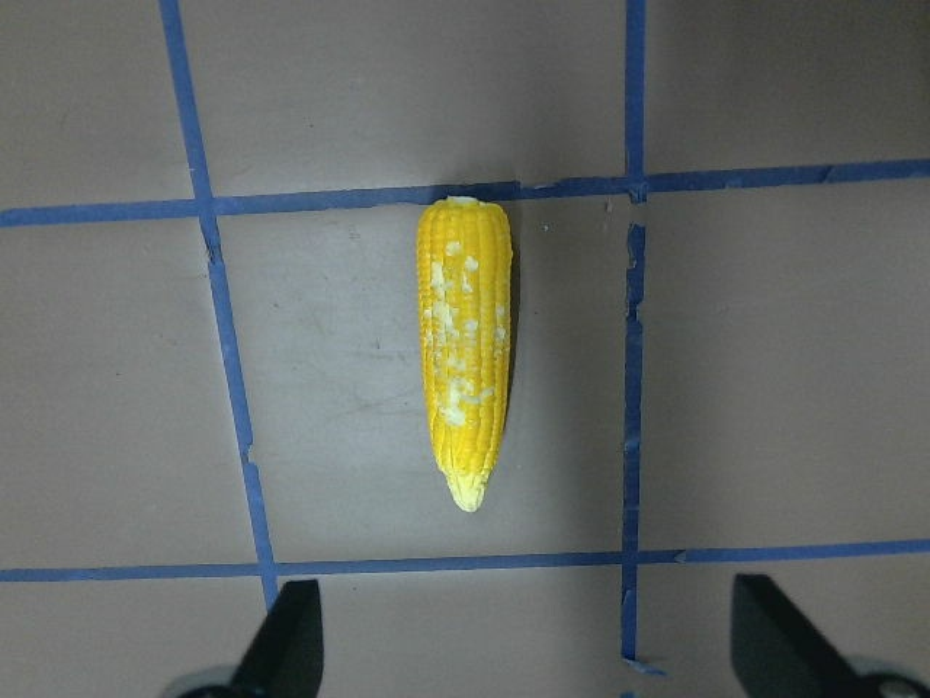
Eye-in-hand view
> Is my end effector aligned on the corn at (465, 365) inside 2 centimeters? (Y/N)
N.
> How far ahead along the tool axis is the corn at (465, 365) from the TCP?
19.9 centimeters.
